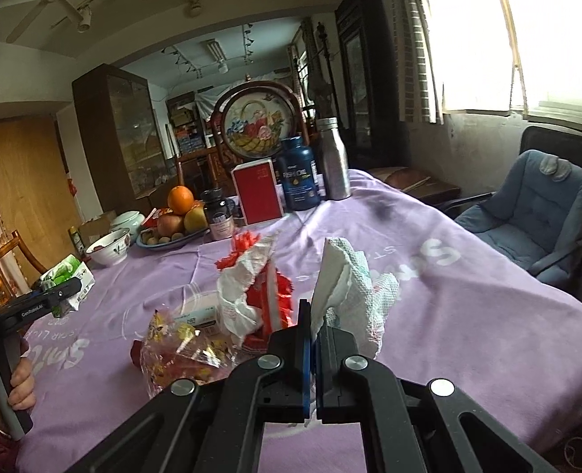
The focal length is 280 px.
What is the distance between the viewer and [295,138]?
64.4 centimetres

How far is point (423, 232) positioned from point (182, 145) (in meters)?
5.272

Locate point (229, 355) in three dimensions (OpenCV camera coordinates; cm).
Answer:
(-6.8, 12.9, 27.5)

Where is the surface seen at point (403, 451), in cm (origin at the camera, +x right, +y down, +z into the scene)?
(2.3, 4.7, 4.3)

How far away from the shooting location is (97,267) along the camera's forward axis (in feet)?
2.169

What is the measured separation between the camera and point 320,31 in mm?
2066

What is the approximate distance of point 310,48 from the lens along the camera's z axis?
9.827ft

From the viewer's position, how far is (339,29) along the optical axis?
5.983ft

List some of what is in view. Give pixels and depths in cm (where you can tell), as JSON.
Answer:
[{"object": "crumpled white paper towel", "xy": [350, 287], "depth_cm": 12.5}, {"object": "blue padded chair", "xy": [534, 212], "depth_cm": 69.9}, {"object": "clear snack bag", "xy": [175, 345]}]

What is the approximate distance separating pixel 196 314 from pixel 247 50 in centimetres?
460.1

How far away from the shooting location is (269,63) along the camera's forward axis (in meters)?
4.291

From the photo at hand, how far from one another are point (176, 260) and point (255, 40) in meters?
4.117

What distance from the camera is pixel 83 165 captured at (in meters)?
2.021

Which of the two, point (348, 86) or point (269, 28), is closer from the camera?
point (348, 86)

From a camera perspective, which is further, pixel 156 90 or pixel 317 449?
pixel 156 90

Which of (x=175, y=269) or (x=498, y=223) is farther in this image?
(x=498, y=223)

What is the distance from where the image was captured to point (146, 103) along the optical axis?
2818mm

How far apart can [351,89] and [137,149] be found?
2.221 metres
